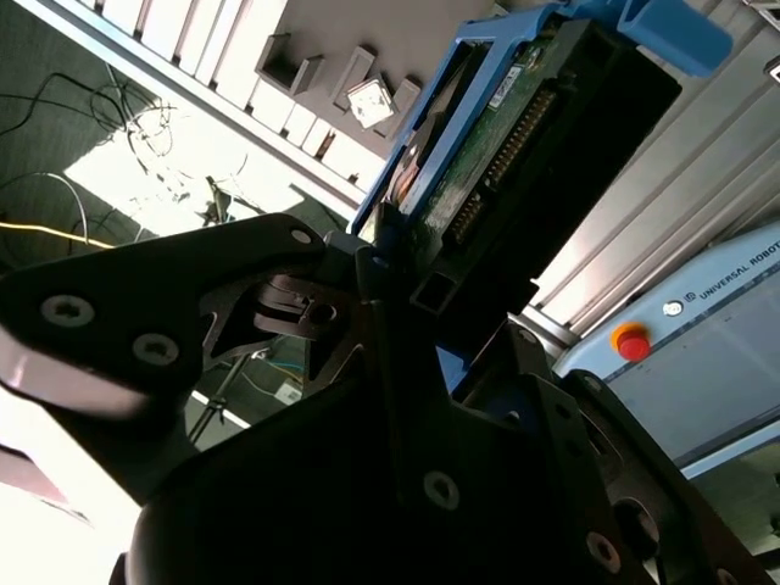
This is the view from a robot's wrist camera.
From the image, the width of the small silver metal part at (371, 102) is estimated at 3.5 cm.
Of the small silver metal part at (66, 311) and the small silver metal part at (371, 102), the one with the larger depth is the small silver metal part at (371, 102).
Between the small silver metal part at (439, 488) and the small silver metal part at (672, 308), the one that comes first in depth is the small silver metal part at (439, 488).
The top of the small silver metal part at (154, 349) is 41.2 cm above the tabletop.
